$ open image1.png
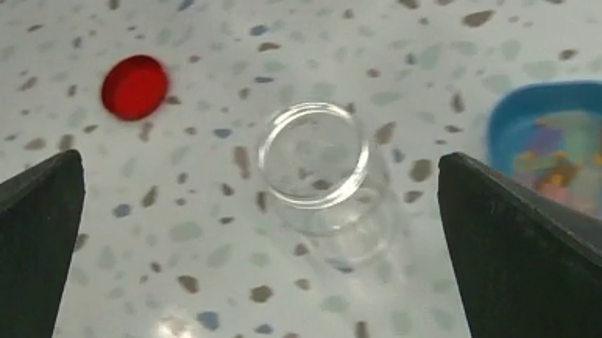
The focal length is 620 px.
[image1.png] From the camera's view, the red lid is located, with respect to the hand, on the left.
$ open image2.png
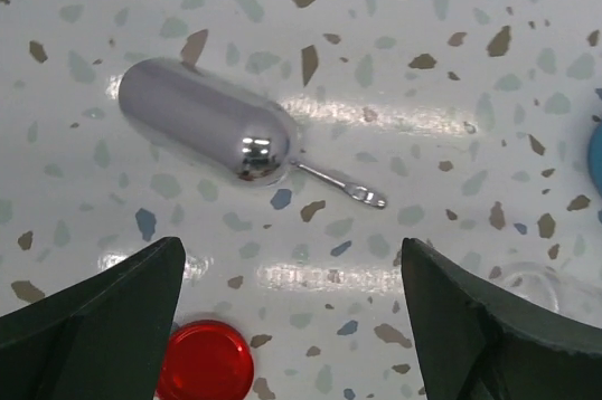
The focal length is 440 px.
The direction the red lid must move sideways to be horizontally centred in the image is right.
